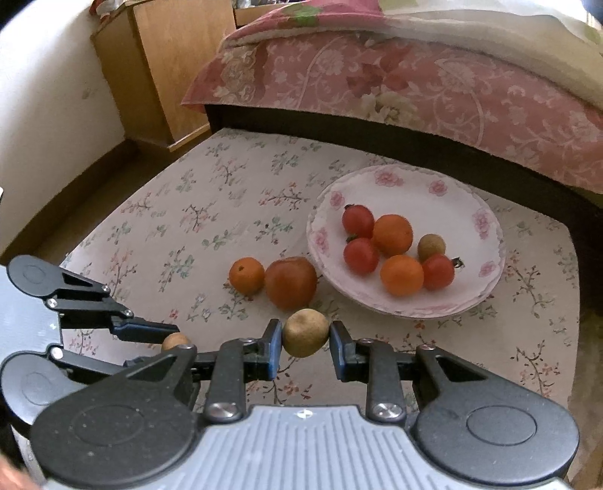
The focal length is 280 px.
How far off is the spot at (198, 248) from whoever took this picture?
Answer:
Approx. 11.5 inches.
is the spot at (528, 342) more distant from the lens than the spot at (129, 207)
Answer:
No.
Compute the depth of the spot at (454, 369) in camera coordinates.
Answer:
Approx. 2.9 inches.
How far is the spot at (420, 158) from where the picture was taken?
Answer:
Approx. 12.6 inches.
